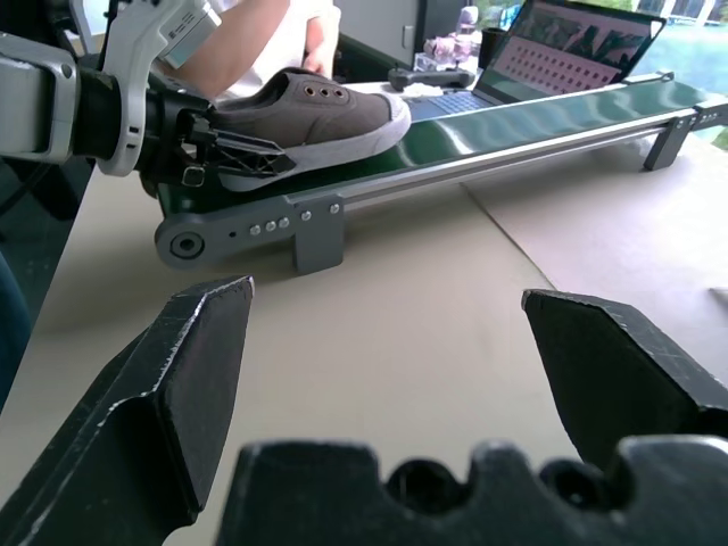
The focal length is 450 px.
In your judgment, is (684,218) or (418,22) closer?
(684,218)

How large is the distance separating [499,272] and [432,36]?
34.50 inches

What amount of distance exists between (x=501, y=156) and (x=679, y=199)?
26.7cm

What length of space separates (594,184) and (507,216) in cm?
14.0

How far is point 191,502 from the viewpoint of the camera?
0.07 meters

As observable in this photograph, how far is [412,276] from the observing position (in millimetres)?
373

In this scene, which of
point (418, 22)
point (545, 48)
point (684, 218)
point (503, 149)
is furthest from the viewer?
point (418, 22)

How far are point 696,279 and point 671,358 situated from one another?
40.4 centimetres

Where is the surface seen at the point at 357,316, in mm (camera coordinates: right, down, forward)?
(-1, 32, 337)

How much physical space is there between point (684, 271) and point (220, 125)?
0.40 m

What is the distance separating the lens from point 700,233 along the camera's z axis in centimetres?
44.0

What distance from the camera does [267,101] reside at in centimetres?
31.0

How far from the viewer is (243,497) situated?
45 millimetres

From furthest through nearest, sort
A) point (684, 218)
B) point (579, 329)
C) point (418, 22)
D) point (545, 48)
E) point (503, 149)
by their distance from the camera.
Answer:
point (418, 22) > point (545, 48) > point (684, 218) > point (503, 149) > point (579, 329)

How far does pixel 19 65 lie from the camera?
210mm

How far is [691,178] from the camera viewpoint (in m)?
0.53

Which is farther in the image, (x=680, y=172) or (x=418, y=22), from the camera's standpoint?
(x=418, y=22)

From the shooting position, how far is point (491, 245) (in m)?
0.41

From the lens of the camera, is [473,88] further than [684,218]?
Yes

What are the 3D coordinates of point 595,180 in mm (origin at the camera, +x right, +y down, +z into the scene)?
(272, -108, 515)

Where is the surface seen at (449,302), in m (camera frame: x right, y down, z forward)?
(0.071, 0.022, 0.354)

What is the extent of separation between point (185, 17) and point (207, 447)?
0.854 feet

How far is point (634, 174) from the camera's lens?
0.53 metres
